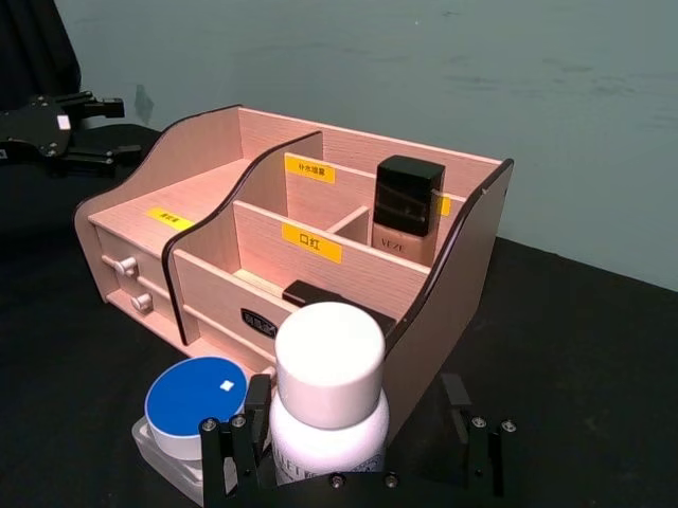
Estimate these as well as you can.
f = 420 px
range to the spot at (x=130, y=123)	87.6 cm.
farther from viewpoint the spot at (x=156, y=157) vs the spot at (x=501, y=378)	The spot at (x=156, y=157).
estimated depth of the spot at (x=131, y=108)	85.0 cm.
